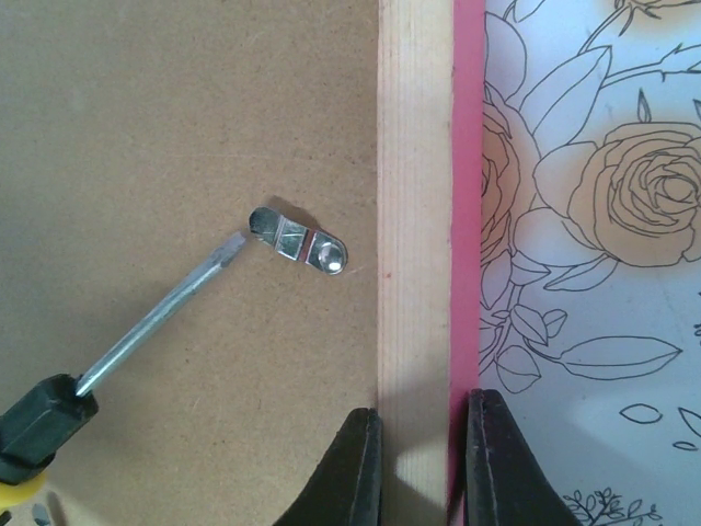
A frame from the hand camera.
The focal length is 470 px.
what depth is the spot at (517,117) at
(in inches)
3.6 in

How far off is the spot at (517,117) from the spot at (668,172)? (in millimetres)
29 mm

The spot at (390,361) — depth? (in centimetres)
8.4 cm

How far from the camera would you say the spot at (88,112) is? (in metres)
0.135 m

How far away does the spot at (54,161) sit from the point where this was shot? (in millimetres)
144 mm

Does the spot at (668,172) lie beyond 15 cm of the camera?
No

